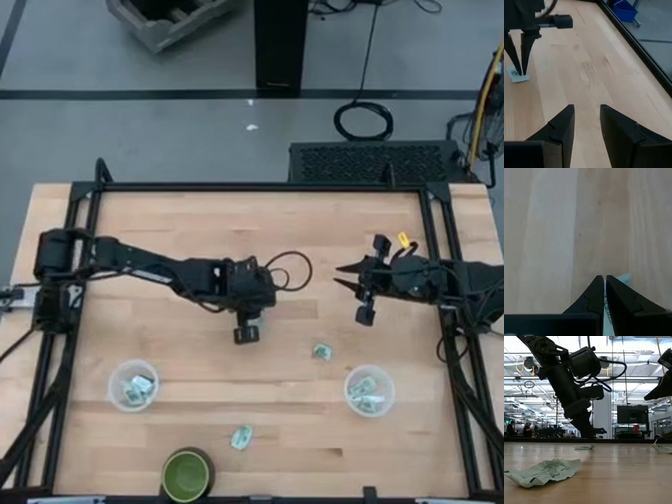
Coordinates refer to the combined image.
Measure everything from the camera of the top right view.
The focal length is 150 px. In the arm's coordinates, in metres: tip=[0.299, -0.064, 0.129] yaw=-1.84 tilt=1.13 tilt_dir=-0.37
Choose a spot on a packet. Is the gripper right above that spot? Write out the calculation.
Packet: pixel (518, 74)
Going straight down, the gripper lands at: (559, 165)
Gap right in the image ≈ -0.090 m
Gap up in the image ≈ 0.153 m
Image right, in the arm's axes = (cos(yaw), sin(yaw)) = (cos(-1.84), sin(-1.84)) = (-0.266, -0.964)
Image up, in the arm's axes = (-sin(yaw), cos(yaw)) = (0.964, -0.266)
Move = gap right × image right + gap up × image up = -0.090 × (-0.266, -0.964) + 0.153 × (0.964, -0.266) = (0.171, 0.046) m
Target = tip + move = (0.299, -0.064) + (0.171, 0.046) = (0.470, -0.018) m
Distance to move = √(0.171² + 0.046²) = 0.177 m
Lined up (within 0.02 m)? 0.177 ≥ 0.02, so no
